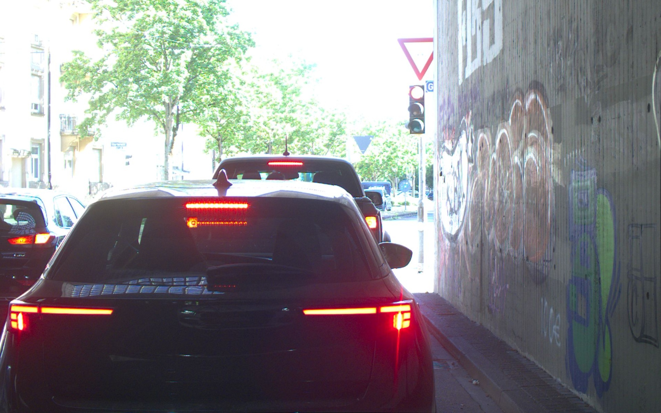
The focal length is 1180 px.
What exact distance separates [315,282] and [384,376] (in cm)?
44

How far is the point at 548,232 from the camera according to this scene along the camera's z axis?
9090mm

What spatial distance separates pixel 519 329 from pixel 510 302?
538 mm

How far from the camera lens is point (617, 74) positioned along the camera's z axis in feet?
23.4

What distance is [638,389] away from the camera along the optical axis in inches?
261

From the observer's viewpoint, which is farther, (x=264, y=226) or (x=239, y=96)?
(x=239, y=96)

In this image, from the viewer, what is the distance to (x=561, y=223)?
867 cm

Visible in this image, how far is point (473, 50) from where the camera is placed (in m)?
13.2

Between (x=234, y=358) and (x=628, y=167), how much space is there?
3.36 metres

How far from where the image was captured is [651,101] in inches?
253

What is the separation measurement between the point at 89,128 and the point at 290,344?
5525 centimetres

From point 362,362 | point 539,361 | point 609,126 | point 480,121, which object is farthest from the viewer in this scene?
point 480,121

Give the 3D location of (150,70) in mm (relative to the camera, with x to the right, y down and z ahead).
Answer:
(-8993, -6640, 59754)

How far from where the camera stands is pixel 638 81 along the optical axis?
21.8 ft

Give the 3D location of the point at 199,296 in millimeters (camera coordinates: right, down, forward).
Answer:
(-474, 345, 4342)

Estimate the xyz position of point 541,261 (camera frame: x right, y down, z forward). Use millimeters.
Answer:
(1709, 472, 9477)

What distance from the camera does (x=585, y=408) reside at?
7693mm

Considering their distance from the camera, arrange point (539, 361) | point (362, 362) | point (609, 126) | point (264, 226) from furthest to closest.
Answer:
point (539, 361) > point (609, 126) > point (264, 226) > point (362, 362)

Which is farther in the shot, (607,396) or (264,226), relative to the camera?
(607,396)

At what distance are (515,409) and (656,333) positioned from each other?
6.29 ft

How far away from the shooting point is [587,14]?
778 centimetres

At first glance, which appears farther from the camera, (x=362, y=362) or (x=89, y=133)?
(x=89, y=133)

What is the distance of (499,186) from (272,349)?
24.2ft
